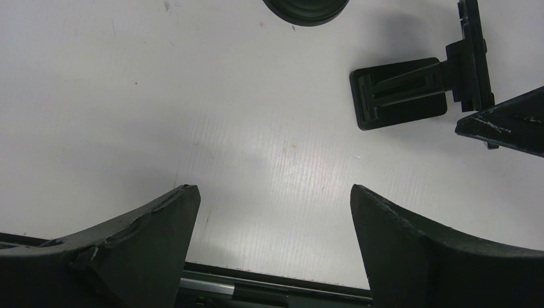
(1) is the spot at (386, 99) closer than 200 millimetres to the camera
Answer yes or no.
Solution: No.
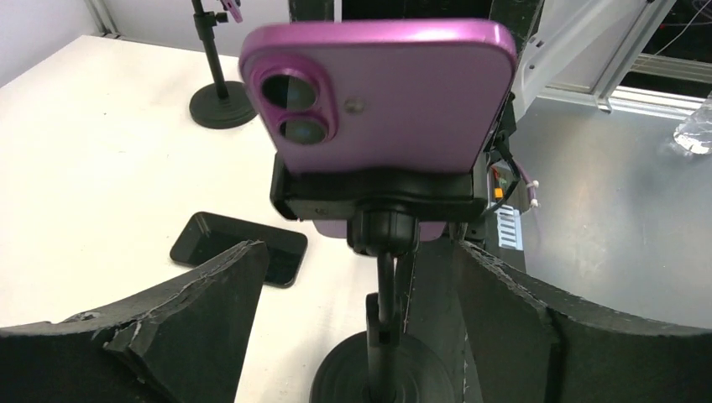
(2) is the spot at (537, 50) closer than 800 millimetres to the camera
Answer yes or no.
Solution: Yes.
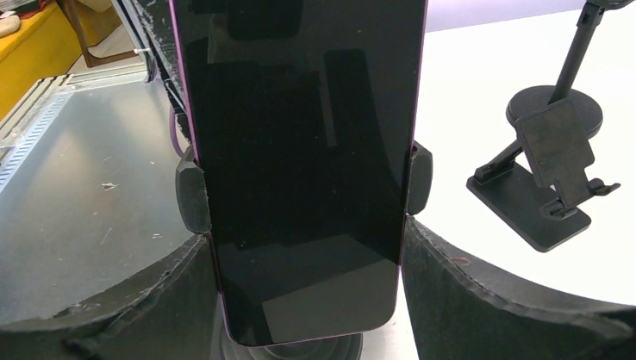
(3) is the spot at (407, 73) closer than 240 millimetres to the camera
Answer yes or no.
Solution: Yes.
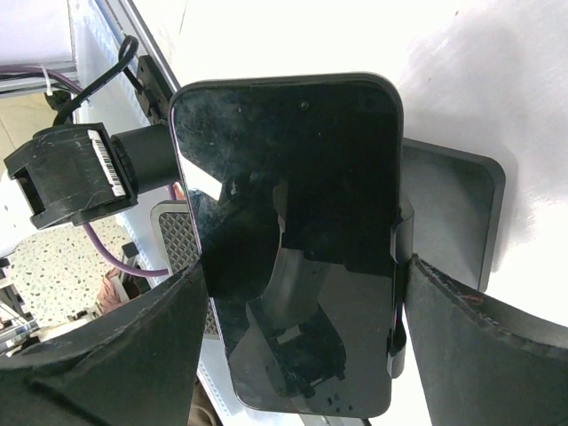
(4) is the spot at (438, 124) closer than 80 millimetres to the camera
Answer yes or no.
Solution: No.
